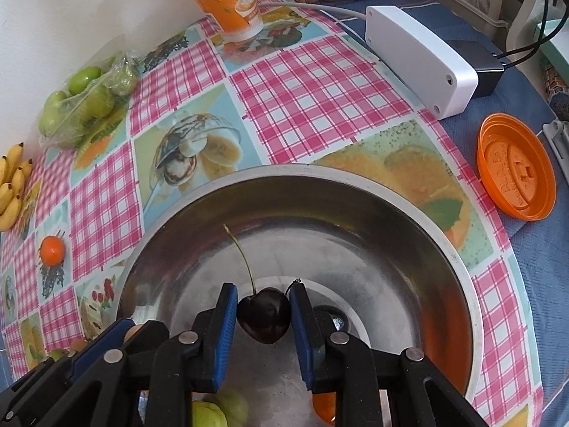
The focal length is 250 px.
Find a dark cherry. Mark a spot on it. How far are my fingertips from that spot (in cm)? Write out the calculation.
Where the fingertips would meet: pixel (262, 293), depth ≈ 12.9 cm
Dark cherry: pixel (263, 313), depth ≈ 11.5 cm
Forward = object depth - fingertip depth = 11.5 - 12.9 = -1.4 cm
Right of the fingertips ≈ 0.0 cm
Down from the fingertips ≈ 0.6 cm
Distance = √(forward² + right² + down²) = √((-1.4)² + 0.0² + 0.6²) = 1.5 cm
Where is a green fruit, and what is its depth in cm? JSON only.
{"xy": [79, 81], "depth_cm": 24.1}
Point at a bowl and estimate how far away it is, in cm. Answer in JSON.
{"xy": [367, 256], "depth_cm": 13.6}
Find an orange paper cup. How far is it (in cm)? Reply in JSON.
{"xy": [236, 14], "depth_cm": 20.0}
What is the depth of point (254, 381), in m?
0.140
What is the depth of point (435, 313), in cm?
10.6
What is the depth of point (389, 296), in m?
0.127
